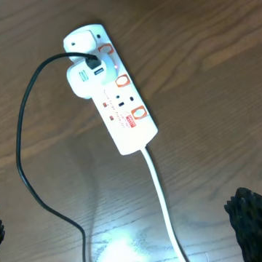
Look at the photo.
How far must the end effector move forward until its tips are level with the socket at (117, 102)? 10.4 inches.
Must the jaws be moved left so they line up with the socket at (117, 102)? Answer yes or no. No.
